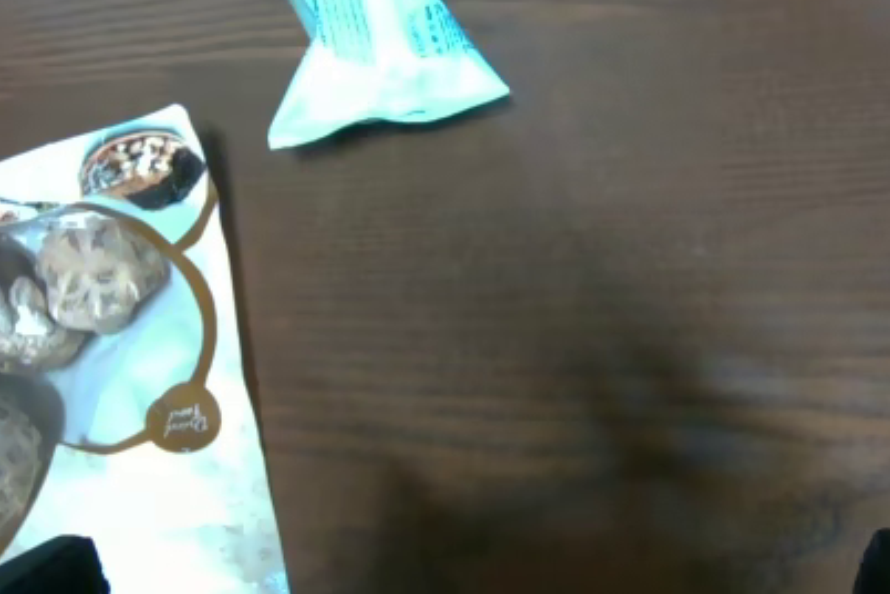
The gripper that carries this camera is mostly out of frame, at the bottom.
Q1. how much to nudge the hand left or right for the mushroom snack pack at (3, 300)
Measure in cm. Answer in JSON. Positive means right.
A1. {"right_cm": -13.8}

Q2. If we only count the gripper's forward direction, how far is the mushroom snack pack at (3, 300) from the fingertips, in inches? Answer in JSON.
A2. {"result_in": 5.3}

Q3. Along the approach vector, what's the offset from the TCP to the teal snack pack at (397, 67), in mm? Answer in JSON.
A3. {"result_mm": 199}

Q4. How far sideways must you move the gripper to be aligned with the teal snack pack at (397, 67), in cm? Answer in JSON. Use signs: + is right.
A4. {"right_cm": -1.6}

